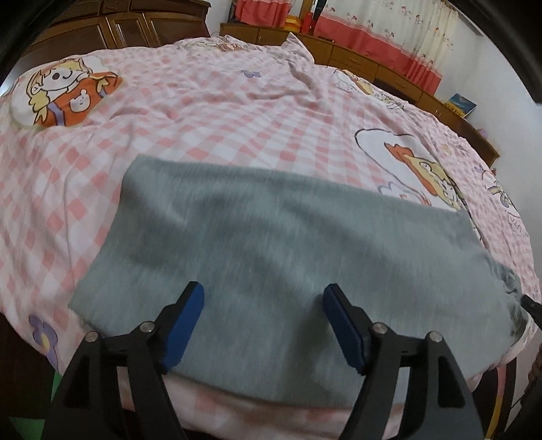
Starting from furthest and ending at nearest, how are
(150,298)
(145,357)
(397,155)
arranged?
(397,155) → (150,298) → (145,357)

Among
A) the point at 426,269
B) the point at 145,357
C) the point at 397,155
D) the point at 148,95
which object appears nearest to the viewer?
the point at 145,357

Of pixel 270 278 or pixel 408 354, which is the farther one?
pixel 270 278

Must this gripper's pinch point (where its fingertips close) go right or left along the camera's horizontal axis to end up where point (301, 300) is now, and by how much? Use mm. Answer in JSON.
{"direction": "right", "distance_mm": 24}

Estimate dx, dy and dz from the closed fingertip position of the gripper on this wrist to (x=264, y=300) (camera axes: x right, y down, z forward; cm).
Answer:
(0.2, 0.6, -1.3)

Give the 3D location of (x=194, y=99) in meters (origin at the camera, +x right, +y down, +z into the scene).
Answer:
(-0.109, -0.211, 0.271)

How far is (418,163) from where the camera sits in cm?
32.9

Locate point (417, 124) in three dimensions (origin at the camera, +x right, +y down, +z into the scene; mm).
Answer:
(517, -355, 475)

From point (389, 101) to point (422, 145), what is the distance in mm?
379

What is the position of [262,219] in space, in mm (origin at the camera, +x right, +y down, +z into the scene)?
(0, -7, 133)

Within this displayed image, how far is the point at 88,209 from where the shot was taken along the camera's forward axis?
0.399ft

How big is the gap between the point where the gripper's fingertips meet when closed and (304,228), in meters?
0.046

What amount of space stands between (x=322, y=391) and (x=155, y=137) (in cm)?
24.5

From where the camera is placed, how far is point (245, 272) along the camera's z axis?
0.122 m

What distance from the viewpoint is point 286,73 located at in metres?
0.465

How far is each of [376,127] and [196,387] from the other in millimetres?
510

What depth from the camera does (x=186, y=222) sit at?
0.124m

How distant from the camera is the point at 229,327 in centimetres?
11.1

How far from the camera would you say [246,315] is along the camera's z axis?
11.4 cm

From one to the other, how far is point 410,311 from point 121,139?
306 millimetres

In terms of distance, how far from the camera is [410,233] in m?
0.149

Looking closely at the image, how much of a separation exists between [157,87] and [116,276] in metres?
0.328

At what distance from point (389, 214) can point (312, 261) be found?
8.7 centimetres

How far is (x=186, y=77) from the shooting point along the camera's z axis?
1.015 feet

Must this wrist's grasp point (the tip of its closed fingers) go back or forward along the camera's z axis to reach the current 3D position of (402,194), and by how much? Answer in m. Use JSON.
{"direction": "forward", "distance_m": 0.073}

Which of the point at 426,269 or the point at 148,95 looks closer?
the point at 426,269

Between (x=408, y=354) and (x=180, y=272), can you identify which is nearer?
(x=408, y=354)
